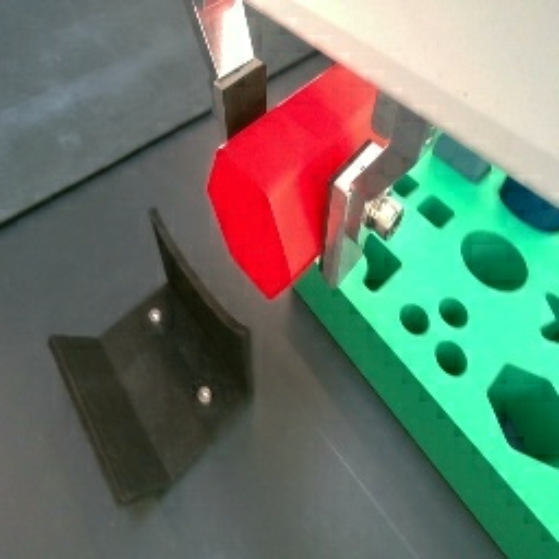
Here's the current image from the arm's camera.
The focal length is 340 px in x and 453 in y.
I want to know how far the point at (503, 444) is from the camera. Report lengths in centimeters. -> 20.9 centimeters
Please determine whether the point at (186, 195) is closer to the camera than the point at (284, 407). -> no
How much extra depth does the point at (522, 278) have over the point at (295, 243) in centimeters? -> 15.8 centimeters
